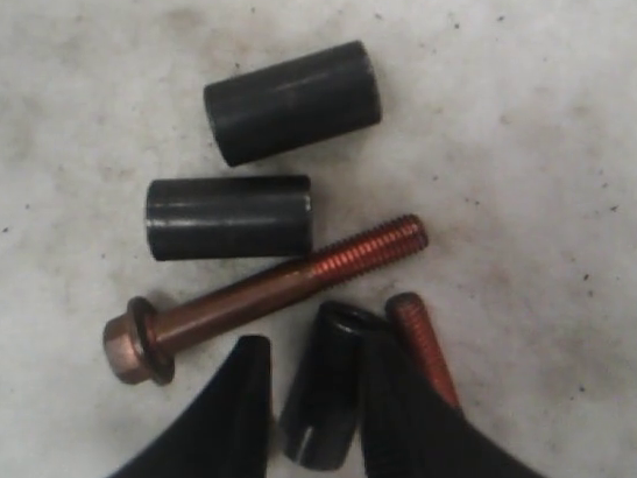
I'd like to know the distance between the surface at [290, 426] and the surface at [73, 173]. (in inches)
approx. 3 in

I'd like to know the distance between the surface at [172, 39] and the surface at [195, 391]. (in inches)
approx. 3 in

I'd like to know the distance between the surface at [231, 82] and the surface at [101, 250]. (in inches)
approx. 2 in

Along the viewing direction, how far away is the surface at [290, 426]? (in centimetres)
approx. 13 cm

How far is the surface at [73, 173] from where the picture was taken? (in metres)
approx. 0.13 m

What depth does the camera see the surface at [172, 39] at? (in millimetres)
approx. 122 mm

